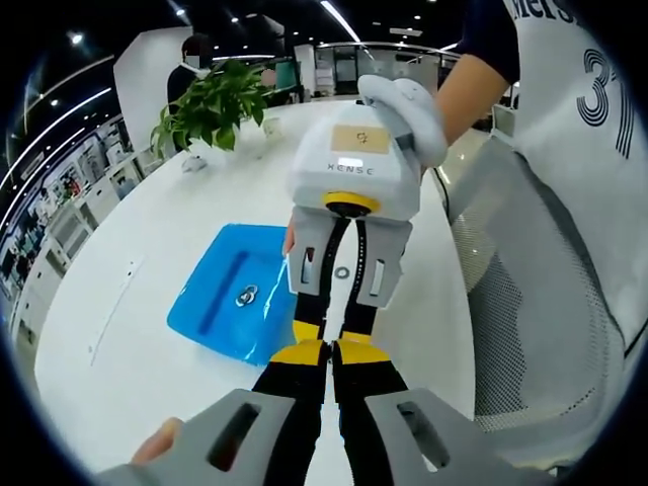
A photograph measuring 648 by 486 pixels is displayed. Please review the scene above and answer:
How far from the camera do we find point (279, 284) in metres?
0.221

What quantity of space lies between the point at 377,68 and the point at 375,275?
6.518 meters

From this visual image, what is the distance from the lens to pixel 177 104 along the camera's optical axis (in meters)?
0.433

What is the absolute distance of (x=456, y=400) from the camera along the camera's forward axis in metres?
0.146

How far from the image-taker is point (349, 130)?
0.086 m

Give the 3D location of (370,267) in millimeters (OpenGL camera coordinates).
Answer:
(29, -16, -146)

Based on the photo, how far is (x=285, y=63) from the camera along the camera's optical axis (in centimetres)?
123.2

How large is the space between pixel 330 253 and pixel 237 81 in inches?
23.57

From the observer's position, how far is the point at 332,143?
8.6 cm

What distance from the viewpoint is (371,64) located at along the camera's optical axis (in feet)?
13.989

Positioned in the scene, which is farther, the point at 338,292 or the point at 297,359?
the point at 338,292

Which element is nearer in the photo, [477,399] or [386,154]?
[386,154]

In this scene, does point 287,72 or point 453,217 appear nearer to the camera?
point 453,217

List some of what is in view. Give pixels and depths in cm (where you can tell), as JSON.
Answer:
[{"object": "tan sticker", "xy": [360, 138], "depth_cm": 8.4}, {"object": "grey mesh chair", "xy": [506, 304]}, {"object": "small metal washer", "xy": [246, 296], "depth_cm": 25.7}, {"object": "leafy potted plant", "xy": [208, 106], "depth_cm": 39.2}]

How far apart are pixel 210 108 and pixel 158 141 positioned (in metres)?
0.198

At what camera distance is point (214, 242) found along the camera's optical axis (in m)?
0.263

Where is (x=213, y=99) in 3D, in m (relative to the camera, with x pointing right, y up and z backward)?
(-0.291, 0.365, -0.391)

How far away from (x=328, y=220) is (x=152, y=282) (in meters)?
0.352
